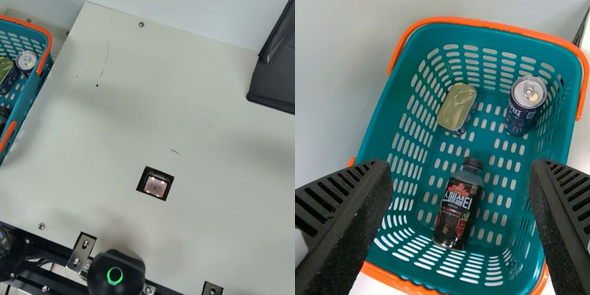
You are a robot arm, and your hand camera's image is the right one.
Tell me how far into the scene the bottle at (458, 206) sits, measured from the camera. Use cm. approx. 41 centimetres
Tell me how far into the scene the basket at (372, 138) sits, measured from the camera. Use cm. approx. 31 centimetres
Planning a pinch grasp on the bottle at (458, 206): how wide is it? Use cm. approx. 7 centimetres
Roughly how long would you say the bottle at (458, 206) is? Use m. approx. 0.16 metres
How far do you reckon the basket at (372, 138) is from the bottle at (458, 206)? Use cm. approx. 18 centimetres
